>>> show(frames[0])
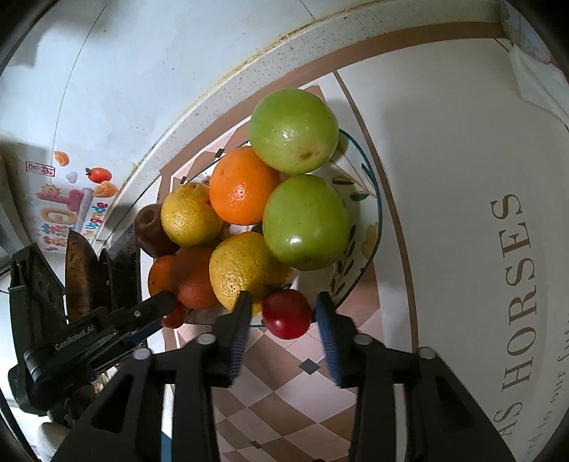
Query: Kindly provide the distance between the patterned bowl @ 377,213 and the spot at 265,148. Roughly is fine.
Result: 0.07 m.
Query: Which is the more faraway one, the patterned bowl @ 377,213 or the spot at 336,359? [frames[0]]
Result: The patterned bowl @ 377,213.
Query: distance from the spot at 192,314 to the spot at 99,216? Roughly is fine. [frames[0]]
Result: 0.53 m.
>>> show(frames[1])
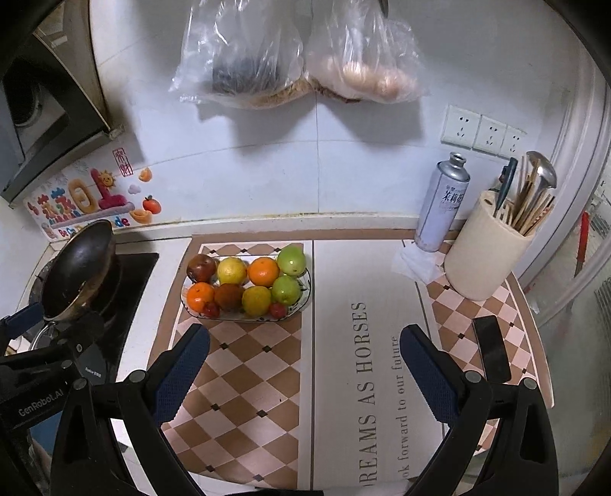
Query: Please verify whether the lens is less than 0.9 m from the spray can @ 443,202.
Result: Yes.
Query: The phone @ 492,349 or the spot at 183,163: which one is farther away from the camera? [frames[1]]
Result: The spot at 183,163.
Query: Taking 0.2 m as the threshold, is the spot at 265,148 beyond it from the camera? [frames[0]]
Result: No.
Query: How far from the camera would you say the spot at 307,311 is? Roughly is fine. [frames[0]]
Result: 0.11 m.
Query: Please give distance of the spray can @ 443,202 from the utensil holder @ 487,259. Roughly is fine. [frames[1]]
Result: 0.15 m.
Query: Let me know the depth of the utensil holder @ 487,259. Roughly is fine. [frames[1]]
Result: 0.35 m.
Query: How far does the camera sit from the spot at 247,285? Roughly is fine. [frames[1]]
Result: 0.49 m.
